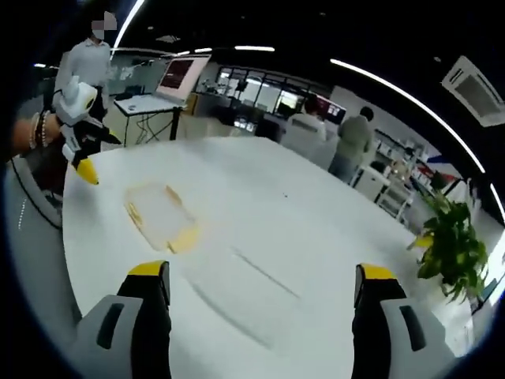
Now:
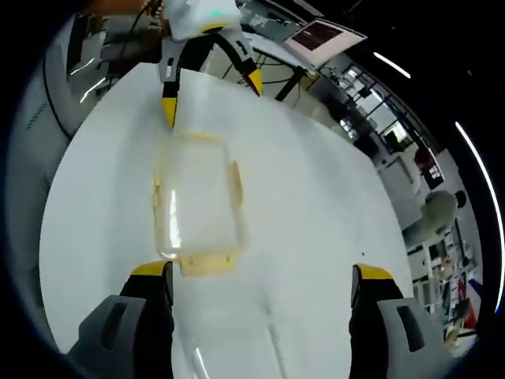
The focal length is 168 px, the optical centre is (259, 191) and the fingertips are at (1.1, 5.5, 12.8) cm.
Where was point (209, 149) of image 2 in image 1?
[147, 190]
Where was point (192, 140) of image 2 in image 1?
[134, 191]
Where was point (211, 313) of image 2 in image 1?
[196, 263]
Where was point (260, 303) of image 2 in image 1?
[225, 246]
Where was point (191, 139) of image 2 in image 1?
[133, 191]
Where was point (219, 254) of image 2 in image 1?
[184, 234]
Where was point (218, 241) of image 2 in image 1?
[181, 228]
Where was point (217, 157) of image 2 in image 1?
[156, 191]
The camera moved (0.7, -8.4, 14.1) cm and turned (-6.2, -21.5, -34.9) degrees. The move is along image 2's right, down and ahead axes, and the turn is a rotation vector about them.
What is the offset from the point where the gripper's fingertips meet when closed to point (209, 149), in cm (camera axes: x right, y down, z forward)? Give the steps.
Same point in image 1: (147, 190)
Lens distortion: too large to triangulate
Estimated depth ≈ 24.6 cm
Right of the camera ≈ -7.7 cm
Down from the camera ≈ -6.5 cm
Offset = (right, down, depth) - fingertips = (-7.7, -6.5, 24.6) - (1.1, 5.5, 12.8) = (-8.8, -12.0, 11.8) cm
Would closing now pinch that exact spot? no
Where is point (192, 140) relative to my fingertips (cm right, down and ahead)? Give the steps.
Same point in image 1: (134, 191)
Lens distortion: too large to triangulate
Estimated depth ≈ 23.7 cm
Right of the camera ≈ -10.3 cm
Down from the camera ≈ -8.0 cm
Offset = (right, down, depth) - fingertips = (-10.3, -8.0, 23.7) - (1.1, 5.5, 12.8) = (-11.4, -13.5, 10.9) cm
Would closing now pinch that exact spot? no
